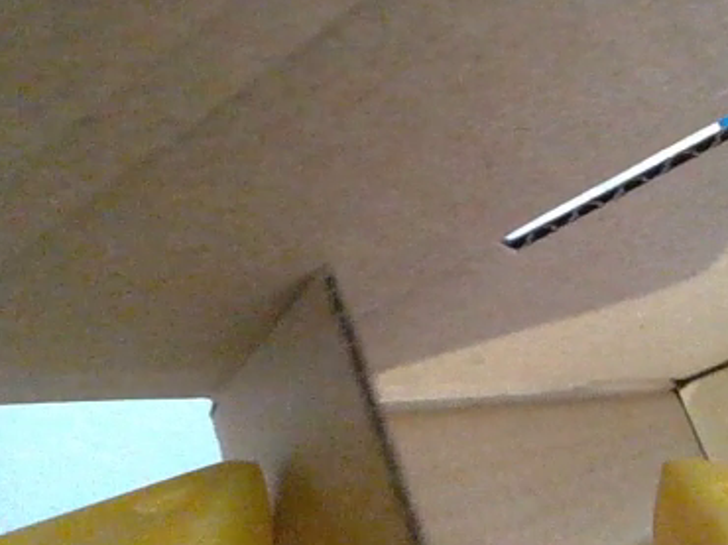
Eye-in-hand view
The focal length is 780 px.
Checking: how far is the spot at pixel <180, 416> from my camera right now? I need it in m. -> 0.251 meters
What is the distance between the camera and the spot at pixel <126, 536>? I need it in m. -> 0.078 meters
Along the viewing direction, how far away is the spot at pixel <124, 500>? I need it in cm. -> 8.5 centimeters
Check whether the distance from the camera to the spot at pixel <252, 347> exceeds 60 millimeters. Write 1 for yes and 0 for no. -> 1
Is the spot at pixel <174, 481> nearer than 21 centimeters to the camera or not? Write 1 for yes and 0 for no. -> 1
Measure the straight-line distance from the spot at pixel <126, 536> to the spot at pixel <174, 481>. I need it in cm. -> 1.2 centimeters
